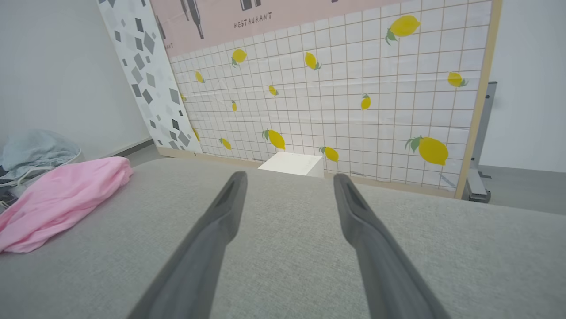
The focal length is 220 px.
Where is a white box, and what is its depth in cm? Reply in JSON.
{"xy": [294, 164], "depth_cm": 87.1}
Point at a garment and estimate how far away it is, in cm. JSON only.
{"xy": [61, 195], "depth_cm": 33.0}
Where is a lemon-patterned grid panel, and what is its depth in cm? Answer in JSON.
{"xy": [353, 88], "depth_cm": 70.7}
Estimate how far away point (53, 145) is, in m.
1.161
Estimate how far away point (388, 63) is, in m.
0.626
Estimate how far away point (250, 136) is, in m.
1.057
